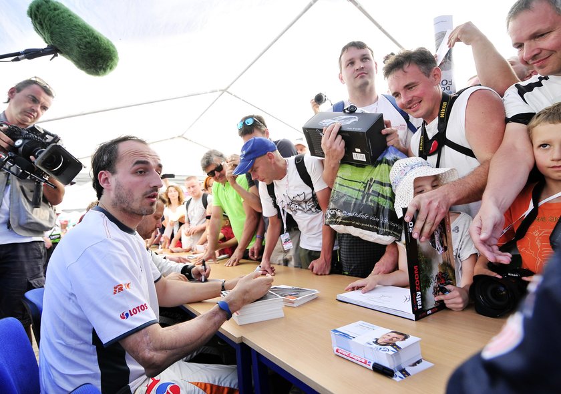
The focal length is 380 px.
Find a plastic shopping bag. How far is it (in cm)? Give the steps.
Position in the image: (366, 200)
Opposite edges: (360, 237), (387, 147)
Span in pixels = √((387 − 360)² + (237 − 147)²) = 94 px
Real span ≈ 38.5 cm
Distance from the camera = focal length × real span / span in pixels = 380 × 38.5 / 94 = 155.6 cm
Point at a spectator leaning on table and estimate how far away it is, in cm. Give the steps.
Position in the image: (291, 204)
Opposite edges: (258, 137), (327, 273)
Span in pixels = √((327 − 258)² + (273 − 137)²) = 153 px
Real span ≈ 90.7 cm
Distance from the camera = focal length × real span / span in pixels = 380 × 90.7 / 153 = 225.3 cm
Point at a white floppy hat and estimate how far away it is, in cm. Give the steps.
Position in the image: (409, 176)
Opposite edges: (393, 189), (455, 168)
Span in pixels = √((455 − 393)² + (189 − 168)²) = 65 px
Real span ≈ 23.8 cm
Distance from the camera = focal length × real span / span in pixels = 380 × 23.8 / 65 = 139.1 cm
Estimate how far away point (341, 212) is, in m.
1.631
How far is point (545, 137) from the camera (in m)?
1.172
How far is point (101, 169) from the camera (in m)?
1.517
